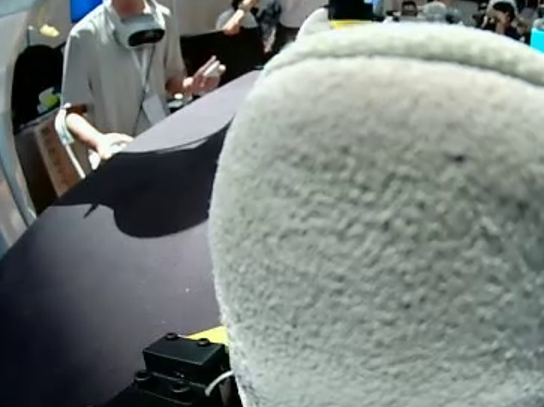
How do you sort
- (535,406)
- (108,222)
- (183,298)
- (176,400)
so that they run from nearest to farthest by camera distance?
(535,406) < (176,400) < (183,298) < (108,222)

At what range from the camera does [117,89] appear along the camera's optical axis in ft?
2.89

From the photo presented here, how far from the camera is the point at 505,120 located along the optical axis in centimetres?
3.2

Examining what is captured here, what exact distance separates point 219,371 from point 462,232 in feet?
0.24

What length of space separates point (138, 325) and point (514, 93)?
0.18 meters

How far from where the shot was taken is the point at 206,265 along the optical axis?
18.8 cm

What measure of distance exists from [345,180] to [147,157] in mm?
365

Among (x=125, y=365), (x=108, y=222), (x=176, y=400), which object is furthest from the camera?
(x=108, y=222)

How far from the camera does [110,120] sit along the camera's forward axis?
90.3 cm

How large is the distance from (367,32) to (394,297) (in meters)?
0.04

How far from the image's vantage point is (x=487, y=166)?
0.108 feet

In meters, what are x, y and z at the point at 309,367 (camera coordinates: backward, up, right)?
(-0.048, -0.027, 0.005)

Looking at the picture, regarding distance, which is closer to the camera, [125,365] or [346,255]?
[346,255]

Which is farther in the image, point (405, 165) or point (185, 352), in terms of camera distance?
point (185, 352)

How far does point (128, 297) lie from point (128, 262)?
3.4 centimetres

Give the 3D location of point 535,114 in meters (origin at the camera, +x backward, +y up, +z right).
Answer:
(-0.030, 0.013, 0.034)

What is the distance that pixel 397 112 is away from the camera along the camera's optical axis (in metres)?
0.04

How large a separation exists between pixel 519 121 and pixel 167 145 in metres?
0.40

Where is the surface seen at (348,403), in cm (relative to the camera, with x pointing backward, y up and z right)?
(-4.4, -3.3, 1.0)

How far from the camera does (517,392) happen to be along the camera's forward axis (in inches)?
1.30

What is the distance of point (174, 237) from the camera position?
218 millimetres

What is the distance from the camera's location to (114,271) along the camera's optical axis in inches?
7.73

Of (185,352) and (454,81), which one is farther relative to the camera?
(185,352)
